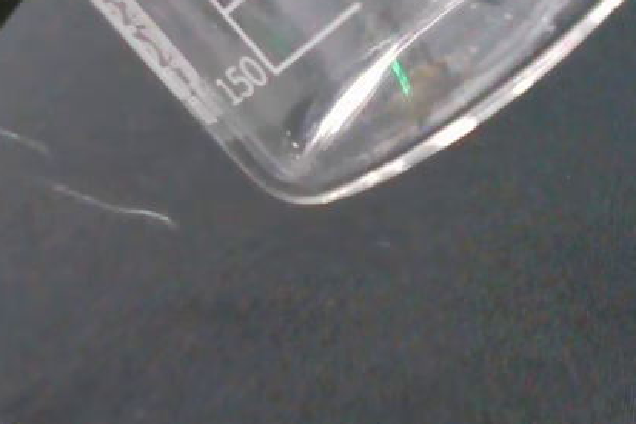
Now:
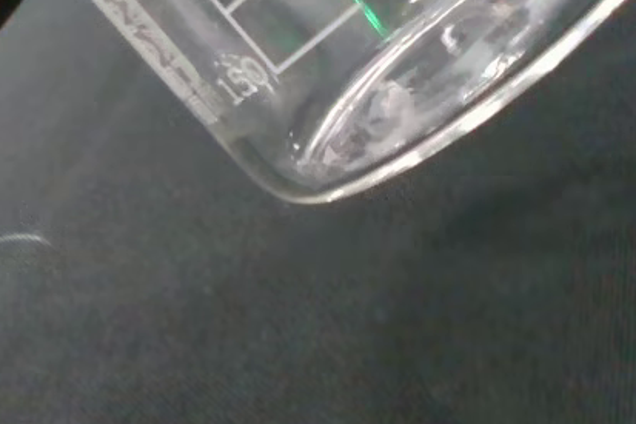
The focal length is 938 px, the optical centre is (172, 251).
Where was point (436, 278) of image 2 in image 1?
[515, 329]
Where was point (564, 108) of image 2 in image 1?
[606, 213]
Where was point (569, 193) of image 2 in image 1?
[608, 284]
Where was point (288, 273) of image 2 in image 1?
[400, 300]
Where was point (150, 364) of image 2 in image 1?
[295, 351]
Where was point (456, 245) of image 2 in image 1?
[529, 306]
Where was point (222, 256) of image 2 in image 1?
[343, 274]
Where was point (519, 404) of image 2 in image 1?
out of view
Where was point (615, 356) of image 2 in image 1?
out of view
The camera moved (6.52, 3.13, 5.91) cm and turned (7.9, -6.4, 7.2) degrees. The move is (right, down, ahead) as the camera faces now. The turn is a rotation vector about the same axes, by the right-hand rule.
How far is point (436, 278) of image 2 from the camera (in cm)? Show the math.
Same point in image 1: (515, 329)
Lens distortion: small
Without the rotation = (515, 329) rotated by (-7.9, 6.4, -7.2) degrees = (663, 415)
Parallax in x = 663 - 436 = 227 px
Pixels from centre = 663 - 172 = 491 px
Depth = (focal length * move right - pixels from centre * move ahead) / parallax = (938 * 6.52 - 491 * 5.91) / 227 = (6115.76 - 2901.81) / 227 = 3213.95 / 227 = 14.2 cm
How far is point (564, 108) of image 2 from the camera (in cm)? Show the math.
Same point in image 1: (606, 213)
Lens distortion: small
Without the rotation = (606, 213) rotated by (-7.9, 6.4, -7.2) degrees = (740, 280)
Parallax in x = 740 - 564 = 176 px
Pixels from centre = 740 - 172 = 568 px
Depth = (focal length * move right - pixels from centre * move ahead) / parallax = (938 * 6.52 - 568 * 5.91) / 176 = (6115.76 - 3356.88) / 176 = 2758.88 / 176 = 15.7 cm
